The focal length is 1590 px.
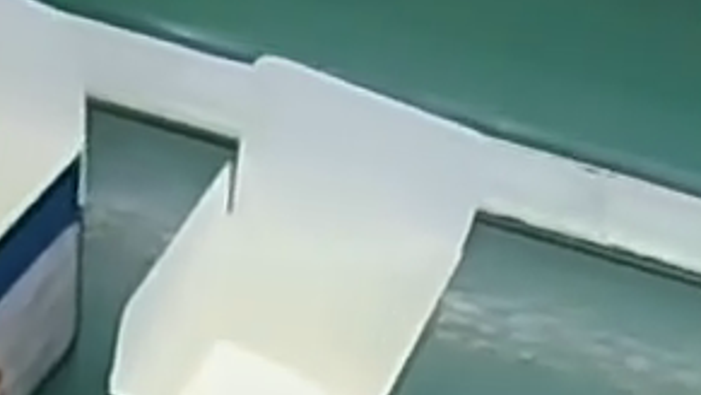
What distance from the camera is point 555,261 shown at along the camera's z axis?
657 millimetres

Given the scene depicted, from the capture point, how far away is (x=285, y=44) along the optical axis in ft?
2.67

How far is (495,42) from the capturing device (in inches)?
30.90

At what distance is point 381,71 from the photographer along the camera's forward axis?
809 mm

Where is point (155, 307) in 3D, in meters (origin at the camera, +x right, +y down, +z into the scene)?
(-0.061, 0.035, 0.510)

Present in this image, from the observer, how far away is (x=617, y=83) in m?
0.76

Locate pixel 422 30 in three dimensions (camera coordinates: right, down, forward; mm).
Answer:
(36, -84, 796)

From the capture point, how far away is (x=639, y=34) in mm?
755

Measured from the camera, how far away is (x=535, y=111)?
78.3 cm

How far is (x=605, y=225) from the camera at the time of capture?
678mm

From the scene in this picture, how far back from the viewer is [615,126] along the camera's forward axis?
76.7cm

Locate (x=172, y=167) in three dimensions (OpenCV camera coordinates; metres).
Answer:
(-0.063, -0.011, 0.569)
